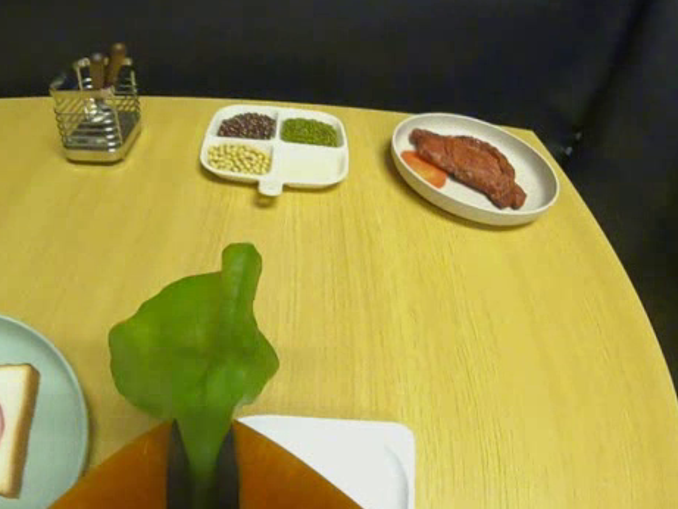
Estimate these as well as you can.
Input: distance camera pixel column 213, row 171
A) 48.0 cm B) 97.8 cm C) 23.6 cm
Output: A
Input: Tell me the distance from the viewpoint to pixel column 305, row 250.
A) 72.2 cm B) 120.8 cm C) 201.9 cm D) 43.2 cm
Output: D
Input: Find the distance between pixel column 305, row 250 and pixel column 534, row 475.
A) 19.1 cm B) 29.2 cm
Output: B
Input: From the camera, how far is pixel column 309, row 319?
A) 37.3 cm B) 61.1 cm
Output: A
